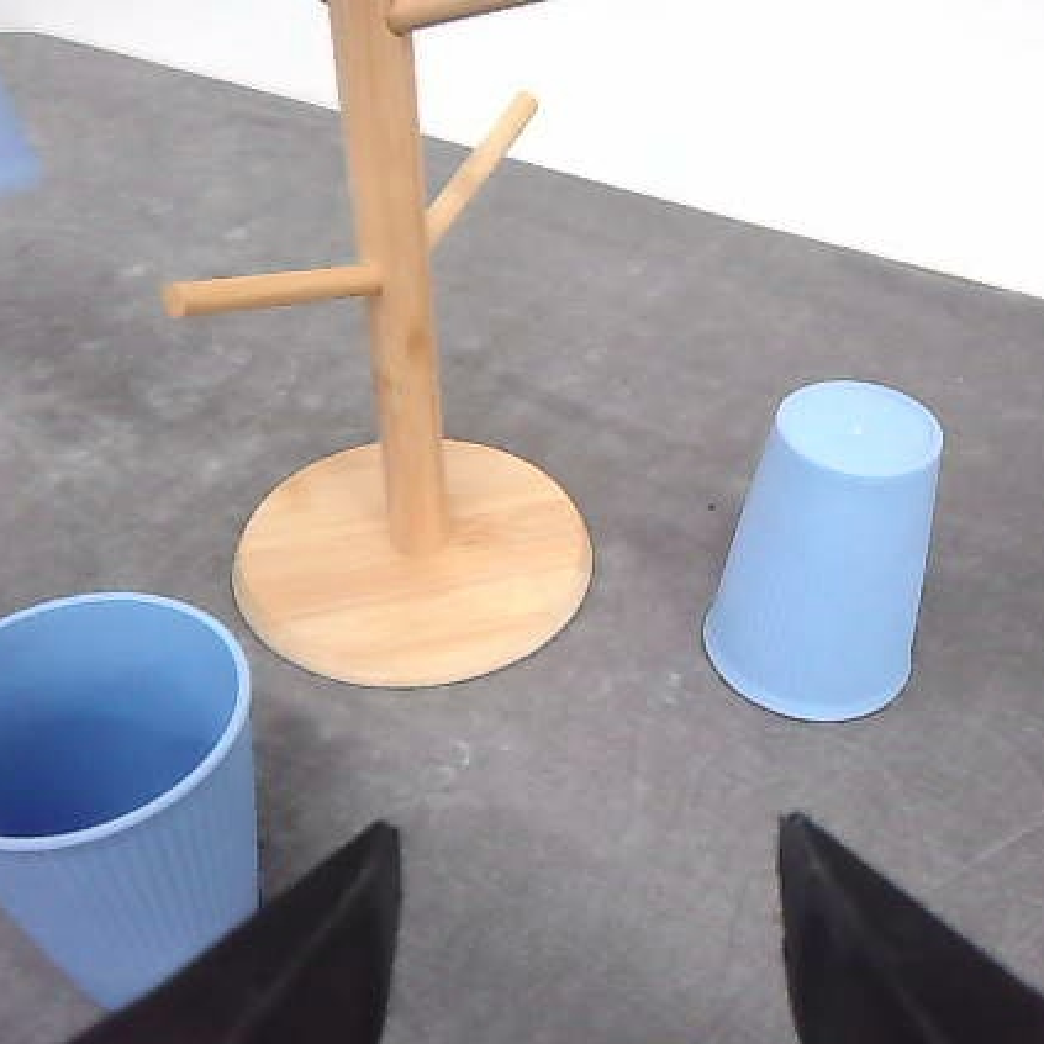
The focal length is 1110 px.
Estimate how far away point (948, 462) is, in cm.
55.0
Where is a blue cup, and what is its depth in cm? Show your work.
Position in the image: (810, 623)
Endpoints: (797, 718), (846, 381)
Span in the image = sqrt((846 - 797)^2 + (718 - 381)^2) = 341 px
Actual span ≈ 12.7 cm
Depth = focal length * actual span / span in the image = 1110 * 12.7 / 341 = 41.3 cm
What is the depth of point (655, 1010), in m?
0.340
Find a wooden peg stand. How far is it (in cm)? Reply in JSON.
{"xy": [415, 556], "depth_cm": 46.1}
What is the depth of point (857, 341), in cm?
63.2
